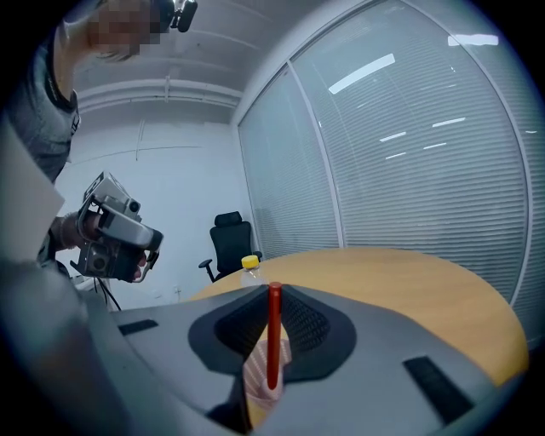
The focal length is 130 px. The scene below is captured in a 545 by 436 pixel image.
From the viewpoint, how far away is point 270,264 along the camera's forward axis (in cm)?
72.1

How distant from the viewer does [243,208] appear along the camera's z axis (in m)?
1.784

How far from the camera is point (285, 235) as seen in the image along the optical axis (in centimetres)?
122.2

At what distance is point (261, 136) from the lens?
1251 mm

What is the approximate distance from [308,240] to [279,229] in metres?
0.355

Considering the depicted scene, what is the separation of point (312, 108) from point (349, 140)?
38.7 centimetres

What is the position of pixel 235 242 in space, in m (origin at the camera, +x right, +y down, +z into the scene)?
(-0.483, 0.286, 1.559)

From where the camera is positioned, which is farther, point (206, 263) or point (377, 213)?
point (206, 263)

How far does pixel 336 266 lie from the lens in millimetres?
525

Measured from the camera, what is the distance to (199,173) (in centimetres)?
153.2

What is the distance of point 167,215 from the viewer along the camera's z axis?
129.6 cm

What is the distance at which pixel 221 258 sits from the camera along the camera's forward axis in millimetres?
1487

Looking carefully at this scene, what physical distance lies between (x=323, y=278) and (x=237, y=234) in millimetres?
1312

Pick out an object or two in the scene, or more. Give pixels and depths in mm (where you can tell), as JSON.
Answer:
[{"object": "pink striped pen holder", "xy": [258, 378]}, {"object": "red pen", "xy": [275, 333], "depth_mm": 95}]

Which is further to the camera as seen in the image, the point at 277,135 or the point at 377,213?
the point at 277,135

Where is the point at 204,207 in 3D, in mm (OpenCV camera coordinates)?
(-900, -157, 1552)

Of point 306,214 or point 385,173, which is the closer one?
point 385,173

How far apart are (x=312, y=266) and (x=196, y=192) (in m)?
1.608
